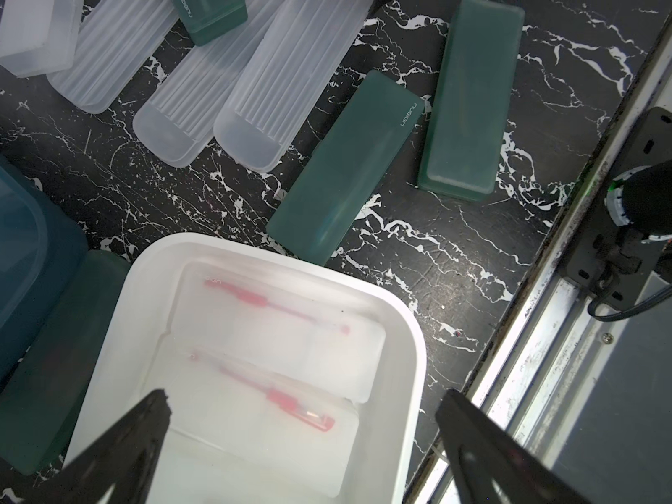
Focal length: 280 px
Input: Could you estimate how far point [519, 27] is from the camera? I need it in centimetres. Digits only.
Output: 30.9
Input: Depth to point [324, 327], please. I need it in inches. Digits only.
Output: 10.6
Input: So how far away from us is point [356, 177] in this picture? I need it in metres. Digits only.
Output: 0.281
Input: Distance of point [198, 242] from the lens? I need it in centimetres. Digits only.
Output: 22.1
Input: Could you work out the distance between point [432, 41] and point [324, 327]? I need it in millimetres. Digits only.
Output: 323
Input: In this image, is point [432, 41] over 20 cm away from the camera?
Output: yes
